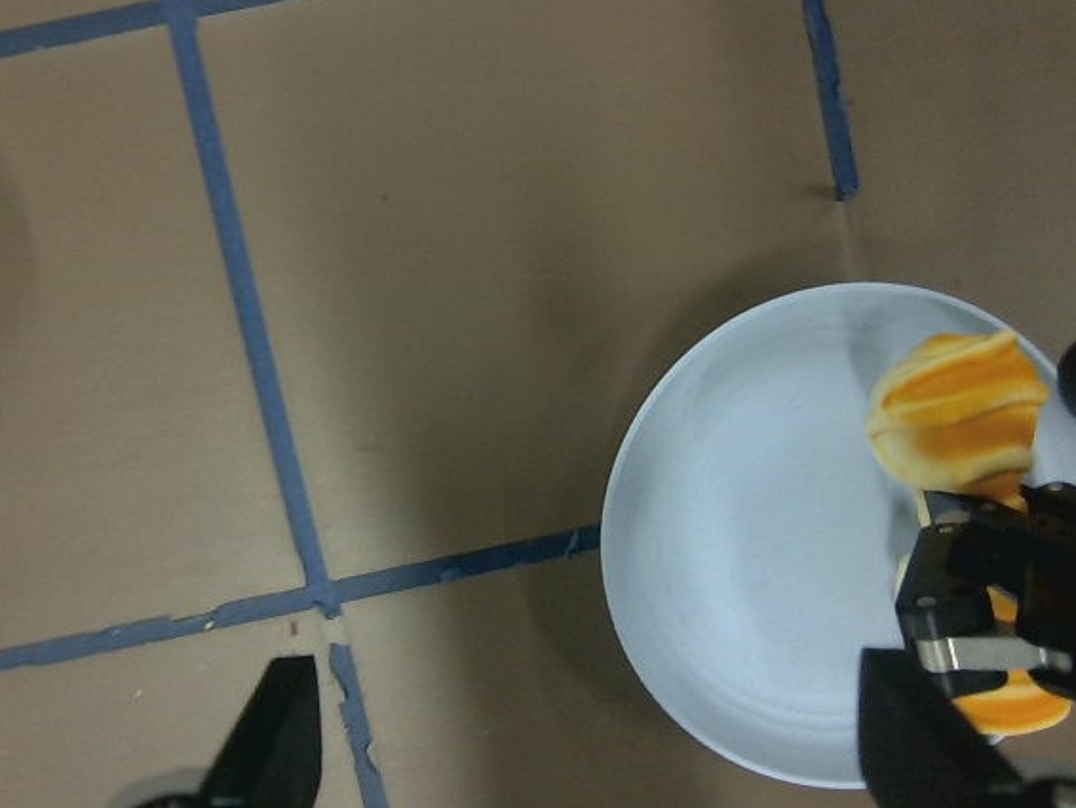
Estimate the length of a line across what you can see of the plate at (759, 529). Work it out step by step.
True span ≈ 19.0 cm
Edge pixels: (701, 743), (844, 283)
Span in the image = √((844 - 701)² + (743 - 283)²) = 482 px
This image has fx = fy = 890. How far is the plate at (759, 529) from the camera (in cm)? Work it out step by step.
Depth = focal length × true span / span in the image = 890 × 19.0 / 482 = 35.1 cm
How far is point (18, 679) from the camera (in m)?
0.372
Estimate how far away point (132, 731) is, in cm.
37.7
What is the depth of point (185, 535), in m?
0.368
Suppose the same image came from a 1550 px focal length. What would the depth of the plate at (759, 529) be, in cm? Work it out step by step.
Depth = focal length × true span / span in the image = 1550 × 19.0 / 482 = 61.1 cm
